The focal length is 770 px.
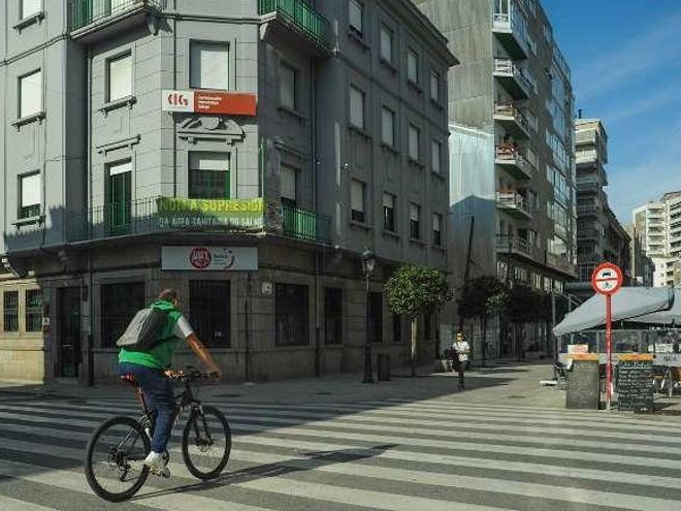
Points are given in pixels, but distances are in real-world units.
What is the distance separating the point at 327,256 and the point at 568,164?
48825 millimetres

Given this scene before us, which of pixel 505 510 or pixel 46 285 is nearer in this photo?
pixel 505 510

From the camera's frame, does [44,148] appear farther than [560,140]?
No

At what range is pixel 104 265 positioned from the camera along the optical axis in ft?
77.2

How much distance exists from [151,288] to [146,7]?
805 cm

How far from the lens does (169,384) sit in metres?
6.65

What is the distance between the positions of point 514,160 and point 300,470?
4147 cm

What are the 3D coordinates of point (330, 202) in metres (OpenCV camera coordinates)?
(-0.32, -1.75, 25.58)

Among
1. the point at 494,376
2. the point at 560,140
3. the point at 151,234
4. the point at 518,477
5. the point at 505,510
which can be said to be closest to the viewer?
the point at 505,510

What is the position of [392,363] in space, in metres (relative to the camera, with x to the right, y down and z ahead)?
(2.08, 4.31, 30.45)

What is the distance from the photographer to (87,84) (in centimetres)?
2467

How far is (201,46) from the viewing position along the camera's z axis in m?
23.0

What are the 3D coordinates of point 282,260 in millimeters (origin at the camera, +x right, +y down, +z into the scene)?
(-1787, 159, 23678)

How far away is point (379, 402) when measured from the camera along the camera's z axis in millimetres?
16198

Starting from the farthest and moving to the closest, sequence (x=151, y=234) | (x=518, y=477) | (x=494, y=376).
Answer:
(x=494, y=376) → (x=151, y=234) → (x=518, y=477)

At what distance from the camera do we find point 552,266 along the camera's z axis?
2296 inches

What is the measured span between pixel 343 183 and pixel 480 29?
986 inches

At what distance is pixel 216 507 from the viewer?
5.98 m

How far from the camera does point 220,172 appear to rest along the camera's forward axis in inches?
903

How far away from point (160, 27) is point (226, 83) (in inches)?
95.8

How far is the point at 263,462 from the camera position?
26.0 feet

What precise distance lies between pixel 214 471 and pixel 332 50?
2084cm

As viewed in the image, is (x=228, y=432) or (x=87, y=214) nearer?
(x=228, y=432)
